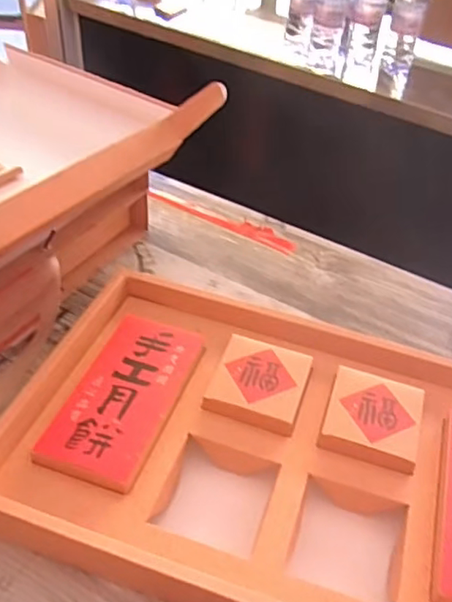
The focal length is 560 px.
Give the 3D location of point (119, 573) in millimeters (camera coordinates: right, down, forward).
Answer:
(-82, 212, 448)

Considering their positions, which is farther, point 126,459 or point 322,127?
point 322,127

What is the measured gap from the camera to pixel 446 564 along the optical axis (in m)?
0.41

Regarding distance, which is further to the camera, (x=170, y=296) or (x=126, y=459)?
(x=170, y=296)

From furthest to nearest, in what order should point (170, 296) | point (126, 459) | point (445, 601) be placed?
1. point (170, 296)
2. point (126, 459)
3. point (445, 601)

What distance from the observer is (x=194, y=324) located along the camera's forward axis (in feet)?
1.97

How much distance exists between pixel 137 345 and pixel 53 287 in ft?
0.46

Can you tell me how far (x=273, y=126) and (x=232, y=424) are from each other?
1.05 metres

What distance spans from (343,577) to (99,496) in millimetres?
206

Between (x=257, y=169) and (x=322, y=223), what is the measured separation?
218 mm

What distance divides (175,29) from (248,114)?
30.6 cm

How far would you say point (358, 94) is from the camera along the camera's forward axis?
1033mm

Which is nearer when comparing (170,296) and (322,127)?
(170,296)

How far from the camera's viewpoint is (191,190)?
0.87 metres

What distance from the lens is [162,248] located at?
75.8 centimetres

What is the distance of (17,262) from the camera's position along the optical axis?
59.5 cm

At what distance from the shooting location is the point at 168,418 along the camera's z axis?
50.6 cm

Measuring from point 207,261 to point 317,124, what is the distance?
0.74m

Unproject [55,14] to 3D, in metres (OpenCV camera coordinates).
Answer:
(-0.373, -0.631, 1.265)

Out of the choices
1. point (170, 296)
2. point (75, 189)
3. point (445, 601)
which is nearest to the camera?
point (445, 601)

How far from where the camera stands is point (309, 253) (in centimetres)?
76.3

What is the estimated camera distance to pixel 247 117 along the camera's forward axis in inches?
54.53

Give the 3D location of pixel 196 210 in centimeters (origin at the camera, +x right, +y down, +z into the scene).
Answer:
(-4.2, -13.2, 82.4)
